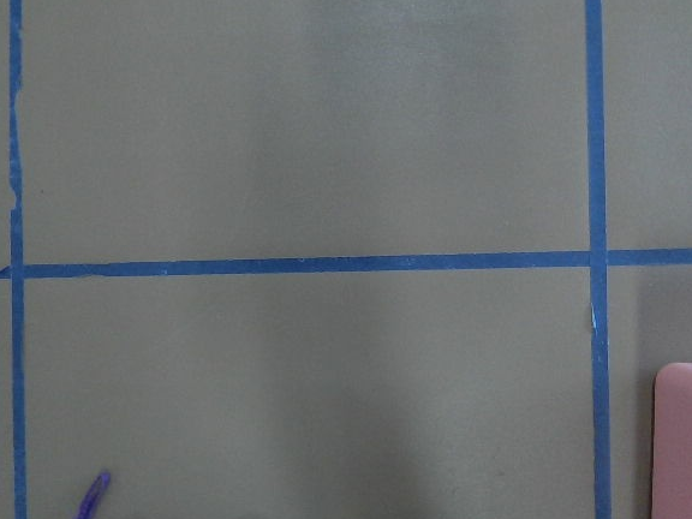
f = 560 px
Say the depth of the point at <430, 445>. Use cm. 36.8 centimeters, roughly.
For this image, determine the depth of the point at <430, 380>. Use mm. It's roughly 368 millimeters from the lens.
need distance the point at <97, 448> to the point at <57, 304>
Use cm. I'd say 10.7 centimeters.
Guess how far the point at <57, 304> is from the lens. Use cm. It's roughly 39.9 centimeters from the lens.
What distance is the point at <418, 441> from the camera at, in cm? Looks like 36.9 centimeters.
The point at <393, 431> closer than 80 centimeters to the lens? Yes.
